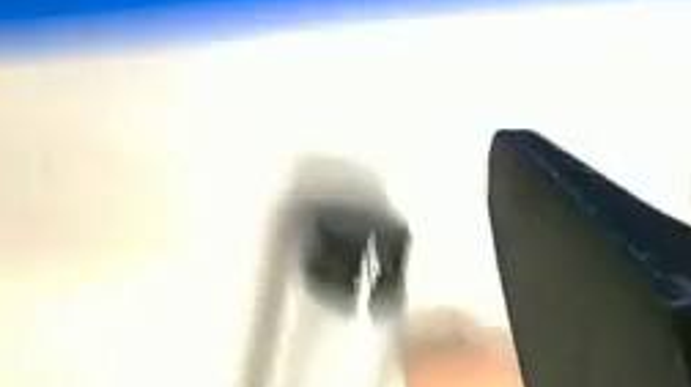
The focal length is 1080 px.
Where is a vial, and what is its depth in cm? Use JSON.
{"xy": [338, 347], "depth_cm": 30.3}
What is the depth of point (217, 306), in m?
0.331
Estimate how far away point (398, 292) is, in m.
0.304
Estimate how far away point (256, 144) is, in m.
0.319
